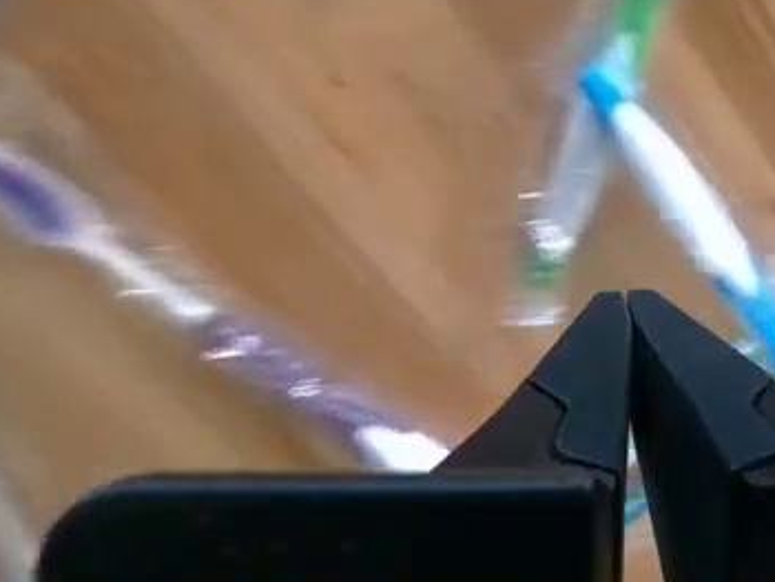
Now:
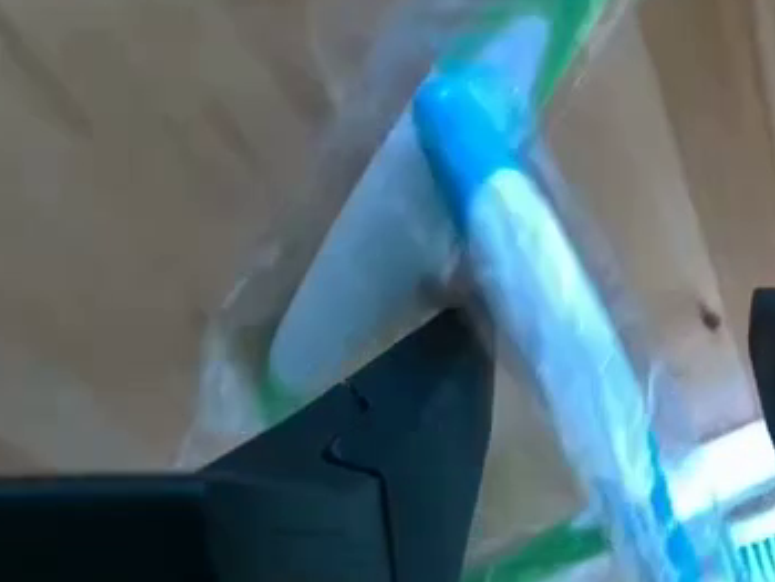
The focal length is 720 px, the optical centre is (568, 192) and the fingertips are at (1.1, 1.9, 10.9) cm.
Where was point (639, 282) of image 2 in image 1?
[733, 181]
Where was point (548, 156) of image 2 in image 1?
[657, 104]
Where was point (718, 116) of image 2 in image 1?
[745, 79]
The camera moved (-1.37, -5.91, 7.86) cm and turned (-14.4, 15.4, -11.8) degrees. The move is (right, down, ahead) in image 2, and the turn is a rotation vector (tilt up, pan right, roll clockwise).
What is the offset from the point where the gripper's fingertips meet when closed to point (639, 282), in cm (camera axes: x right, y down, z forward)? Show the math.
In image 1: (733, 181)
Lens distortion: small
With the camera's turn undone = (733, 181) rotated by (14.4, -15.4, 11.8) degrees = (557, 13)
Parallax in y = 13 - 282 = -269 px
Pixels from centre = 13 - 192 = -179 px
Depth = (focal length * move down - pixels from centre * move ahead) / parallax = (720 * (-5.91) - (-179) * 7.86) / (-269) = (-4255.2 - (-1406.94)) / (-269) = -2848.26 / (-269) = 10.6 cm
Right of the camera = (x - centre x) * depth / focal length = (639 - 568) * 10.6 / 720 = 1.0 cm
Down from the camera = (y - centre y) * depth / focal length = (282 - 192) * 10.6 / 720 = 1.3 cm
From the fingertips = (right, down, depth) - fingertips = (1.0, 1.3, 10.6) - (1.1, 1.9, 10.9) = (-0.1, -0.6, -0.3) cm
Between the fingers? yes
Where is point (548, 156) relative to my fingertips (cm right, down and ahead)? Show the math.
In image 1: (657, 104)
Lens distortion: small
With the camera's turn undone = (657, 104) rotated by (14.4, -15.4, 11.8) degrees = (499, -88)
Parallax in y = -88 - 156 = -244 px
Pixels from centre = -88 - 192 = -280 px
Depth = (focal length * move down - pixels from centre * move ahead) / parallax = (720 * (-5.91) - (-280) * 7.86) / (-244) = (-4255.2 - (-2200.8)) / (-244) = -2054.4 / (-244) = 8.4 cm
Right of the camera = (x - centre x) * depth / focal length = (548 - 568) * 8.4 / 720 = -0.2 cm
Down from the camera = (y - centre y) * depth / focal length = (156 - 192) * 8.4 / 720 = -0.4 cm
From the fingertips = (right, down, depth) - fingertips = (-0.2, -0.4, 8.4) - (1.1, 1.9, 10.9) = (-1.3, -2.3, -2.5) cm
Between the fingers? no
